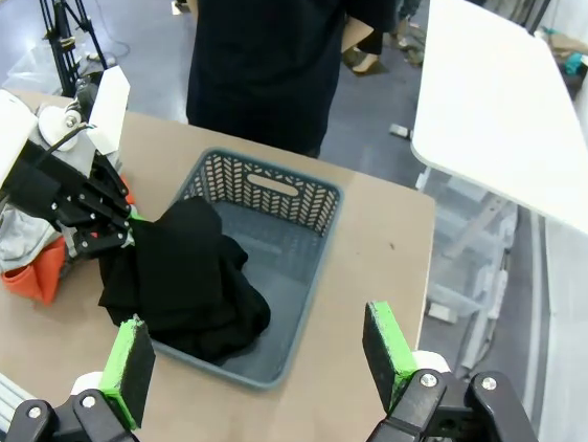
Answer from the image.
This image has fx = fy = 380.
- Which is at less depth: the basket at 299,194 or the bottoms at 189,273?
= bottoms
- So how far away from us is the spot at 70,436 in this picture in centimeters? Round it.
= 8
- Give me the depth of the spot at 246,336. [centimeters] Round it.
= 48
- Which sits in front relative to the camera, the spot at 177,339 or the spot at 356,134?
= spot at 177,339
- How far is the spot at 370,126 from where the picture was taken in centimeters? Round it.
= 212
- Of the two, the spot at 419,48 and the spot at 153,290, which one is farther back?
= spot at 419,48
